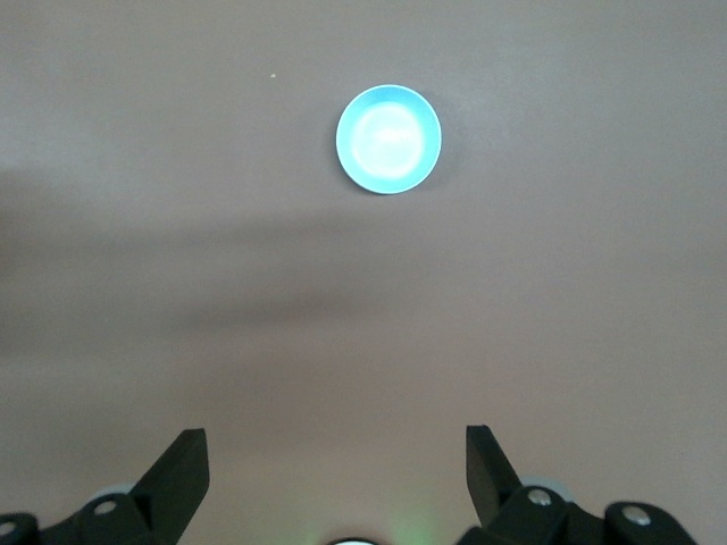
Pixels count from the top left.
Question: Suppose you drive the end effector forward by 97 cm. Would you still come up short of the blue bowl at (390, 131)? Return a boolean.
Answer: false

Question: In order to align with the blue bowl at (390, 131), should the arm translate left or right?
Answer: That's right.

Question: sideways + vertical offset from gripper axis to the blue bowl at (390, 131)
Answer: It's 4.3 cm right and 19.0 cm up.

